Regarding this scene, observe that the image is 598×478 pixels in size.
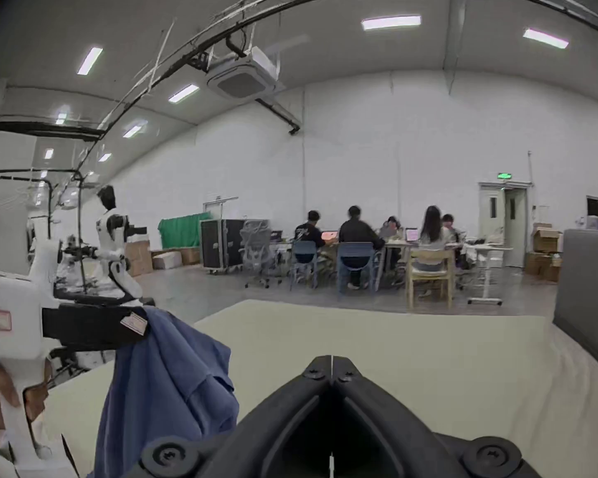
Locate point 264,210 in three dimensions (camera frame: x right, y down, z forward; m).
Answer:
(-1.072, -0.887, 7.156)

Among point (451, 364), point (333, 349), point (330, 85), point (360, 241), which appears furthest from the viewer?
point (330, 85)

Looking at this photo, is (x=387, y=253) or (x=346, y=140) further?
(x=346, y=140)

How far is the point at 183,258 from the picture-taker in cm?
731.7

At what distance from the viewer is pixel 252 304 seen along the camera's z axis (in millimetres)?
1579

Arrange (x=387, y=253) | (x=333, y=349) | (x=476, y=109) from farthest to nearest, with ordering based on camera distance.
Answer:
(x=476, y=109) → (x=387, y=253) → (x=333, y=349)

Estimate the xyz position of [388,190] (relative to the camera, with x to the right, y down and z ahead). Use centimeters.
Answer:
(221.4, -125.7, 557.4)

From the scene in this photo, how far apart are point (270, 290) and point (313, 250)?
3.425ft

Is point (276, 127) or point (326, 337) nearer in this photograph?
point (326, 337)

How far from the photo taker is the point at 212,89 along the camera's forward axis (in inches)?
125.94

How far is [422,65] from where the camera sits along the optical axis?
476.9 cm

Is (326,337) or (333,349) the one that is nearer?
(333,349)

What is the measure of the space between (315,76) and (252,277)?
231.68 inches

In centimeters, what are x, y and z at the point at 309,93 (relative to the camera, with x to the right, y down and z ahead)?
(18.5, -448.0, 637.6)

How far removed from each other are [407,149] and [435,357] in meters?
5.79

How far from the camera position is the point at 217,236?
17.313ft

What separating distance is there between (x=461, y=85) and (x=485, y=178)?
2.73 meters

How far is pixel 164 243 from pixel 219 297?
6.99m

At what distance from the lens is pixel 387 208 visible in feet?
18.37

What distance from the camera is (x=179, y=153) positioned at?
28.123 feet

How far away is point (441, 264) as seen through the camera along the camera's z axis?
96.33 inches

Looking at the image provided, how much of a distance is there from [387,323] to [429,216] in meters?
1.95

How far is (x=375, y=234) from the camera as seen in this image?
10.139 feet
